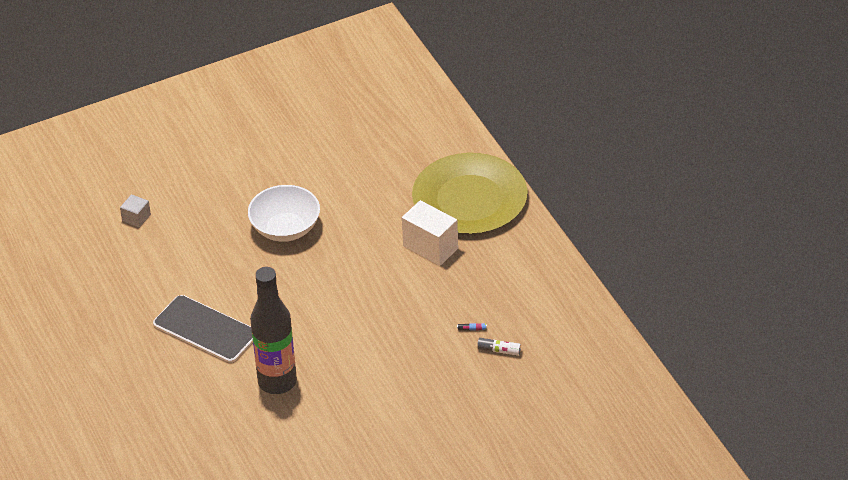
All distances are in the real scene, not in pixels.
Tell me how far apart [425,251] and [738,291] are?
103.5 centimetres

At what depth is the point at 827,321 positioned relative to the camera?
4971 mm

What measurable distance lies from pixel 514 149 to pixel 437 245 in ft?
3.928

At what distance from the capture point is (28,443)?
3.960 m

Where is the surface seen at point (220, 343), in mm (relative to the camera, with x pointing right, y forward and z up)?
(-313, 4078, -159)

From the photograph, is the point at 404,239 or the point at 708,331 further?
the point at 708,331

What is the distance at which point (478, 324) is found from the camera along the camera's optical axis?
408.4cm

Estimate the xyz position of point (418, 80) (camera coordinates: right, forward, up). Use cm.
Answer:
(-0.9, 449.9, 27.1)

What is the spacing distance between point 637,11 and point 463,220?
148.7cm

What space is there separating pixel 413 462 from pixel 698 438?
0.423 m

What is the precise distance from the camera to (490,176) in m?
4.320

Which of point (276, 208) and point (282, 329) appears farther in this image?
point (276, 208)

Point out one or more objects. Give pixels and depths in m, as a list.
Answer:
- bowl (284, 212): 4.279 m
- cube (135, 211): 4.251 m

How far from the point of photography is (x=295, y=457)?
3923mm

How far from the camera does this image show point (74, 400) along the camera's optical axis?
13.178ft

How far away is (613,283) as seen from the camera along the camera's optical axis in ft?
16.599

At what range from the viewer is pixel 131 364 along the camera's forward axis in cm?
406.5

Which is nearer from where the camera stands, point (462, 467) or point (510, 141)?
point (462, 467)
